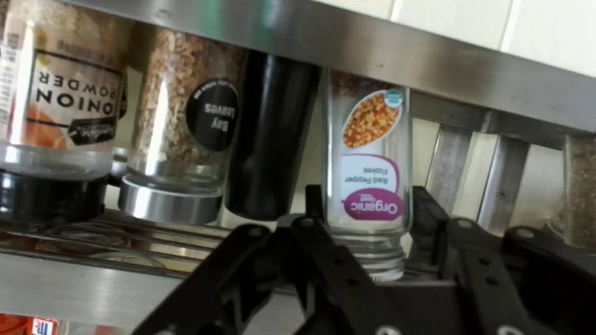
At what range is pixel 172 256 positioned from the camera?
0.182 metres

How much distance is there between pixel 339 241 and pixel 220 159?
63 mm

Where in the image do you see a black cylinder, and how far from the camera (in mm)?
[272,140], 161 mm

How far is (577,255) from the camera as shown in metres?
0.106

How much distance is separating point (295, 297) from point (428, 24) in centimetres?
19.4

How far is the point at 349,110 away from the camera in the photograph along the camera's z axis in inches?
6.04

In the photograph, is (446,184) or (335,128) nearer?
(335,128)

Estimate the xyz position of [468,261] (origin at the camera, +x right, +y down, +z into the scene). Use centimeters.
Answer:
(4.7, 2.6, 9.5)

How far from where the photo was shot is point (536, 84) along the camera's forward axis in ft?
0.501

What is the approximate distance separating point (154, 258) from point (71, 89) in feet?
0.301

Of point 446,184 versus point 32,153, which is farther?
point 446,184

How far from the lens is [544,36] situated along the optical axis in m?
0.239

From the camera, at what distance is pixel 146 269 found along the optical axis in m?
0.144

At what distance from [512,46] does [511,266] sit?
187mm

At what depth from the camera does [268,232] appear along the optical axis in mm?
119

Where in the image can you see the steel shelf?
(335,37)

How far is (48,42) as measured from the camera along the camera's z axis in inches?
5.09

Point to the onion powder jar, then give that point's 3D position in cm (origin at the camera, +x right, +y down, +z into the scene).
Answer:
(65, 98), at (-9.2, -2.8, 13.4)

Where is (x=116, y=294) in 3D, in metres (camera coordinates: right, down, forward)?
(-0.075, 0.052, 0.140)

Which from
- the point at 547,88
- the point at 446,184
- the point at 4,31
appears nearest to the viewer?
the point at 4,31
